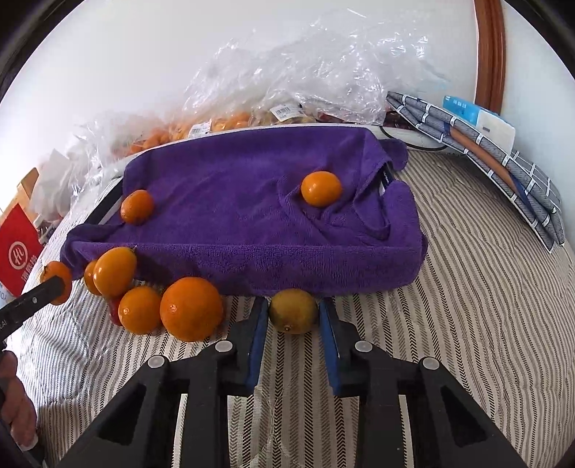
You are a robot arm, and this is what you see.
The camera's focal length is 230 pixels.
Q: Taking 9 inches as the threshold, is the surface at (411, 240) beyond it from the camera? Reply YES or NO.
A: NO
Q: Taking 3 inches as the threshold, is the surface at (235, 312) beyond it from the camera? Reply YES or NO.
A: YES
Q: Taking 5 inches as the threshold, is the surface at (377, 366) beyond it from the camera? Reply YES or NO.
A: NO
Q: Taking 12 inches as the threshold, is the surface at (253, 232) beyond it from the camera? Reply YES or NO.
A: NO
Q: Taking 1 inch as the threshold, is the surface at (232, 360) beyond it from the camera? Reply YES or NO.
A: YES
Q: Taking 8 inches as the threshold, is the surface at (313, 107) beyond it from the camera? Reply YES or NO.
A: YES
